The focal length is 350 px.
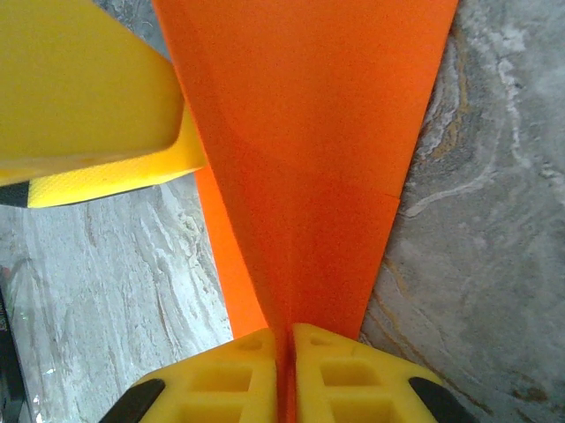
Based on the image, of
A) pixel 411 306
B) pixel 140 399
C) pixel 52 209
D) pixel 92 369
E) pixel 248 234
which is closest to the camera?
pixel 140 399

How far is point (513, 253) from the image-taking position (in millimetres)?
67

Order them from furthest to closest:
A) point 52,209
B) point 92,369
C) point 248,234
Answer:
point 52,209
point 92,369
point 248,234

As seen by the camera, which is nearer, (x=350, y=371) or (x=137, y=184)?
(x=350, y=371)

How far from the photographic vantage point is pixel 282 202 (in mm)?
102

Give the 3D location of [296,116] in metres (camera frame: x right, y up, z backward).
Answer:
(0.004, 0.028, -0.101)

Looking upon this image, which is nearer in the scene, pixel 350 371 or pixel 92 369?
pixel 350 371

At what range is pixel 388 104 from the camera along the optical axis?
0.087m

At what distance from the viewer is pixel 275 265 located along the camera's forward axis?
10.2cm

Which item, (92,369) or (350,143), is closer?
(350,143)

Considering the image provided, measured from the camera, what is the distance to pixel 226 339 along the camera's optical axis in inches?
4.79

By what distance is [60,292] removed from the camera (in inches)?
9.51

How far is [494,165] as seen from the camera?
7.0 cm

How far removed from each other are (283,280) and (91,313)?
0.158 m

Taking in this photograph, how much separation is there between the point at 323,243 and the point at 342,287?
0.043 ft

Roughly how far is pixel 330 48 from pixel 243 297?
8.1 cm

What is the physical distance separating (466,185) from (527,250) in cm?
1.7

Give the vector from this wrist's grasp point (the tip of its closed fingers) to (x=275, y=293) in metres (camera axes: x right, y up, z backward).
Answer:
(-0.003, 0.012, -0.007)

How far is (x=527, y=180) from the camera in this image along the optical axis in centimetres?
6.6

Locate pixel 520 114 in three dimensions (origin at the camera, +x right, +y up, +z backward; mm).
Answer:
(47, 19, -68)

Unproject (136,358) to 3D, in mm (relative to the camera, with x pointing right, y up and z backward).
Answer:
(-70, -70, -163)

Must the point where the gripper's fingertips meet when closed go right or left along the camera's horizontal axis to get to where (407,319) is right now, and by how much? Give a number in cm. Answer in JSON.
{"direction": "right", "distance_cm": 2.8}

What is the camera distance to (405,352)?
7.9 centimetres

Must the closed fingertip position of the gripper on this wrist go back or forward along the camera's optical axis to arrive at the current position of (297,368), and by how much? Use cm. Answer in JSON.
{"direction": "back", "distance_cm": 2.4}

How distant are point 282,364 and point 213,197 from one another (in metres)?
0.067

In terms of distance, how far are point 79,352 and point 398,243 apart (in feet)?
0.707

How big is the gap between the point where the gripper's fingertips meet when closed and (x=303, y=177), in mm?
46
